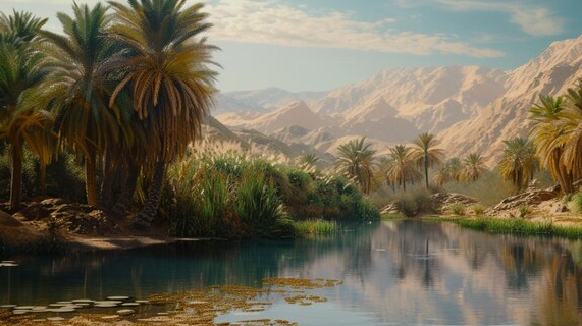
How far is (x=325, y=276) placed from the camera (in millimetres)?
16072

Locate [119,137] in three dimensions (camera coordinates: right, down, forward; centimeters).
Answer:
(-632, -96, 2462)

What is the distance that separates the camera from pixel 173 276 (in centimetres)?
1536

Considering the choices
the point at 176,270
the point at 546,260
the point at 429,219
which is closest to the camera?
the point at 176,270

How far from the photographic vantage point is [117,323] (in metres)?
9.39

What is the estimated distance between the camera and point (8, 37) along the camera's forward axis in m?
38.8

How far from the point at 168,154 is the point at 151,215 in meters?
2.35

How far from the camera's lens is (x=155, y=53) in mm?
24492

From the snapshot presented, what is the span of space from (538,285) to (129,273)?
9.29m

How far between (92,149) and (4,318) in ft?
51.2

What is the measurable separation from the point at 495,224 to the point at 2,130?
87.5 feet

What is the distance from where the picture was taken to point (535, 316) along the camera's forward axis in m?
10.7

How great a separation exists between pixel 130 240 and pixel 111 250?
148cm

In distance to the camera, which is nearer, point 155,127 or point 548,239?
point 155,127

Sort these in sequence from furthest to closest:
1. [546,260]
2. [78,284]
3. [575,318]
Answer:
[546,260], [78,284], [575,318]

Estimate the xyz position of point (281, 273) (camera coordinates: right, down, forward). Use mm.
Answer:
(-228, 2752, 16510)

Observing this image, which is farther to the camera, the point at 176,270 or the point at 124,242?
the point at 124,242

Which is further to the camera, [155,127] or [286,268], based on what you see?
[155,127]

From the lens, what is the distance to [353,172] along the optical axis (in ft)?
232

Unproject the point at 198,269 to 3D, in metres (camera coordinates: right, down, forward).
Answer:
(-2.35, 2.70, 16.87)

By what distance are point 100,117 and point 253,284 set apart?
12.0 metres

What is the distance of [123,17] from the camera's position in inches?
985

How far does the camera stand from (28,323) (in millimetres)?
9071
